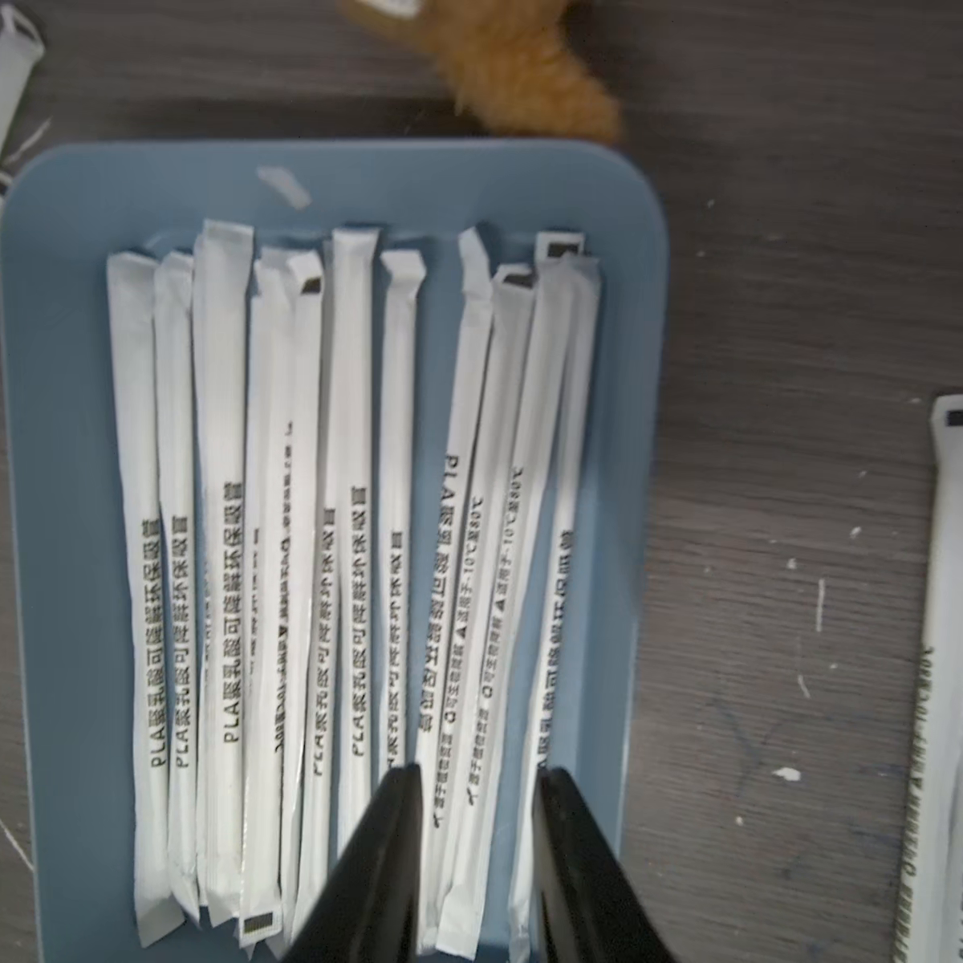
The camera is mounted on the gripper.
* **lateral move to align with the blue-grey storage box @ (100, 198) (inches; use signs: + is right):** -5
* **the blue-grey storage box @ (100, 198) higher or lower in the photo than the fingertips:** higher
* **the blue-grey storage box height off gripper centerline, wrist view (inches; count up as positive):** 3
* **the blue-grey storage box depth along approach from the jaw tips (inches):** 4
